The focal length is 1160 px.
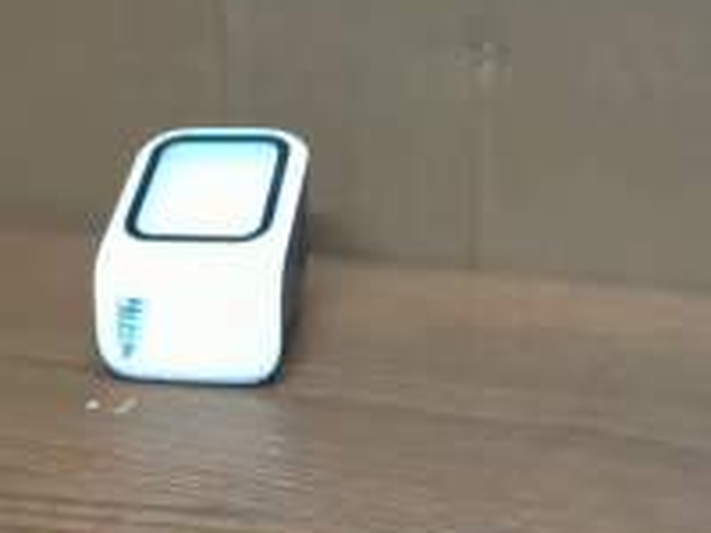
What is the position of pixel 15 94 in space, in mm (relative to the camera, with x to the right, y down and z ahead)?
(-218, -111, 724)

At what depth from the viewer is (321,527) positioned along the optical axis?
0.433 meters

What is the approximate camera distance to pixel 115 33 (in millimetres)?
682

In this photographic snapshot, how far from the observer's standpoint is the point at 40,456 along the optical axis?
48.3 cm

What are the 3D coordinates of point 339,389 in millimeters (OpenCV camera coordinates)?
(-9, 57, 535)

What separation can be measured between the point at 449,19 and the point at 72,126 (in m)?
0.252

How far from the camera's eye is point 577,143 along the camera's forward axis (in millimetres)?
618

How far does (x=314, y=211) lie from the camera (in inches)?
26.89

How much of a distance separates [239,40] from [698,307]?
0.286 m

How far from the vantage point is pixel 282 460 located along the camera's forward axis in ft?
1.571

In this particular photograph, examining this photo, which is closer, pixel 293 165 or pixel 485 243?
pixel 293 165

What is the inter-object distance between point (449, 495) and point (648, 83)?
25.3cm

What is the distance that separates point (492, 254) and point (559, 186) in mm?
55

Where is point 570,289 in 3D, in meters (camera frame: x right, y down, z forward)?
(0.112, 0.013, 0.632)

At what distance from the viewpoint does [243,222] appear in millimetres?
541

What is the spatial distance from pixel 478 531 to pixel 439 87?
0.912ft

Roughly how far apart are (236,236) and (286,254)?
0.026 meters

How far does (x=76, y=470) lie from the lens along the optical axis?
47.1 cm

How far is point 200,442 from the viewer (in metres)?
0.492
